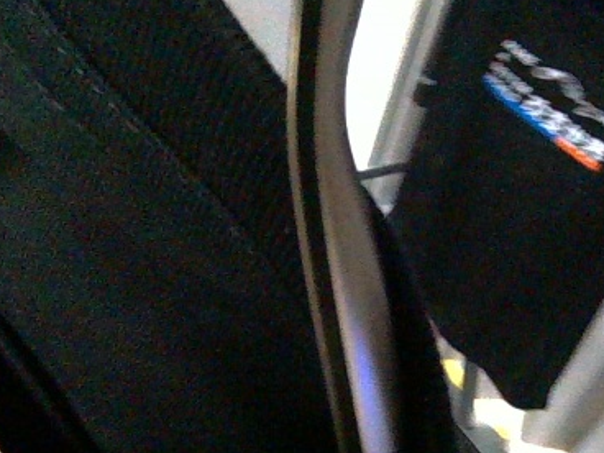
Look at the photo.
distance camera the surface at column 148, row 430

Somewhere near 10.3 centimeters.

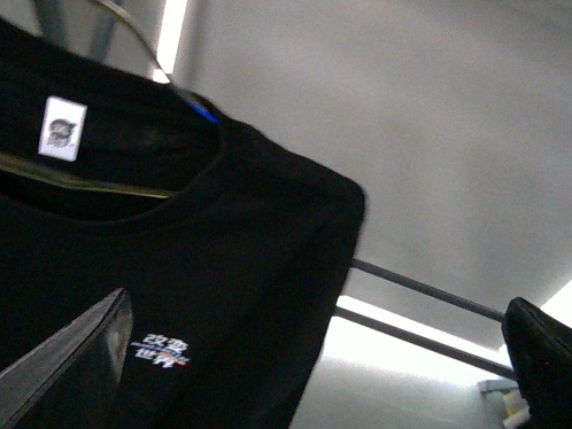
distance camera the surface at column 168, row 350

Somewhere near 34.1 centimeters.

